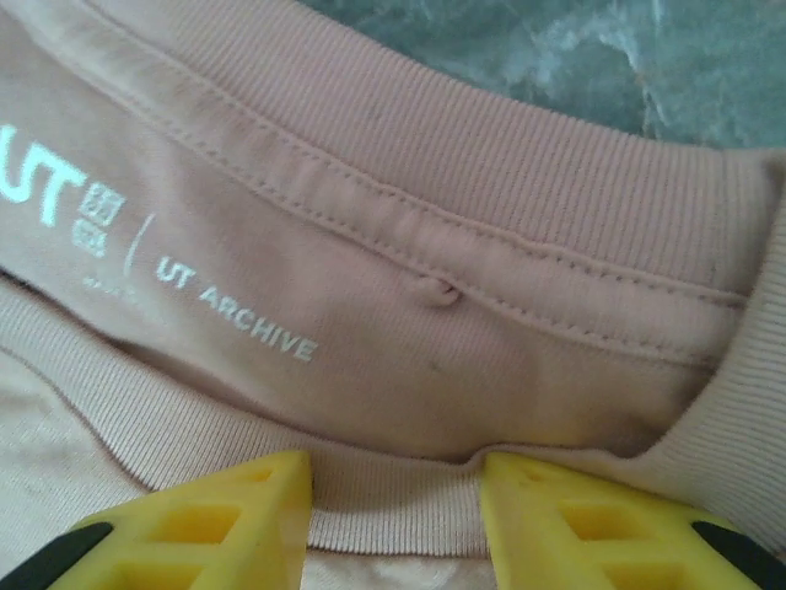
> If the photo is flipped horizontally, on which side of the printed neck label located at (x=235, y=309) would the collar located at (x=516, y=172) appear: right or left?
Left
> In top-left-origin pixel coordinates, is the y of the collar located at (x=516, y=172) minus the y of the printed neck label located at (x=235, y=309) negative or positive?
Negative
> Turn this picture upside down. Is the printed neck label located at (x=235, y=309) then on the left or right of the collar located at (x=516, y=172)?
Right
